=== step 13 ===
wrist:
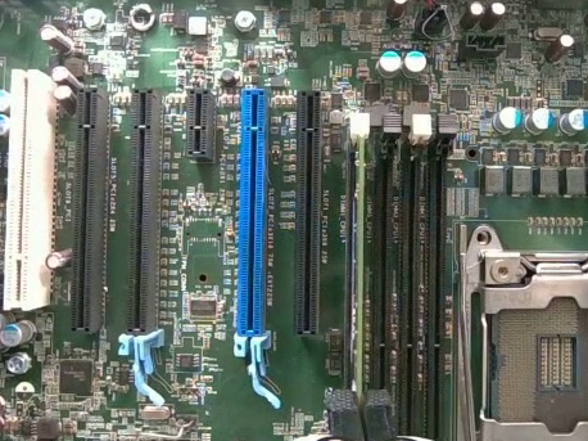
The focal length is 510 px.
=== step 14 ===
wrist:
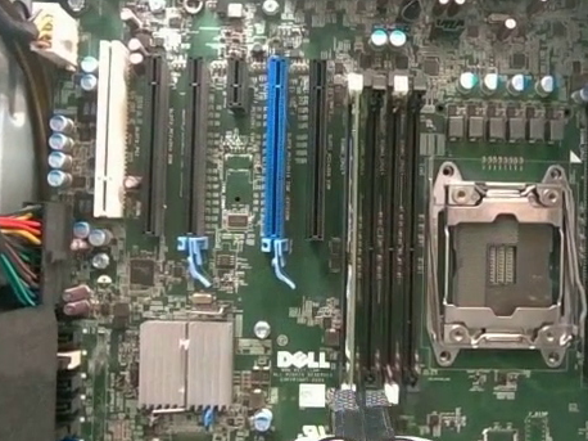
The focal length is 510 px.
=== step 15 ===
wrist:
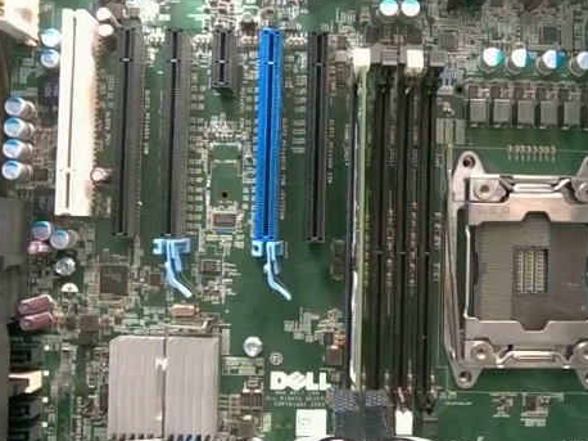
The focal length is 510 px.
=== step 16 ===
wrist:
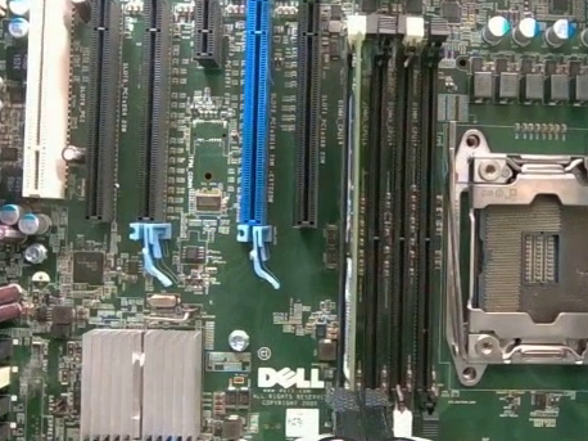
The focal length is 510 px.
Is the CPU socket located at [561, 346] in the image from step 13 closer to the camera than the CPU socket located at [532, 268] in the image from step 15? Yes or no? yes
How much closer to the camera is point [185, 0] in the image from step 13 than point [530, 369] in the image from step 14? 5.0 centimeters
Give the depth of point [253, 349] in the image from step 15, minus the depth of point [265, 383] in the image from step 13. 3.0 centimeters
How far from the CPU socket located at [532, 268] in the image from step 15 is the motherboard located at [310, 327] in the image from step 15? approx. 10.1 centimeters
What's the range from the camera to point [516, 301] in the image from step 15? approx. 21.4 centimeters
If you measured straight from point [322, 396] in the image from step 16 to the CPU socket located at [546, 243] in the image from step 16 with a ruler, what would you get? approx. 11.0 centimeters
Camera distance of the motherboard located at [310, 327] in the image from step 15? approx. 22.3 centimeters
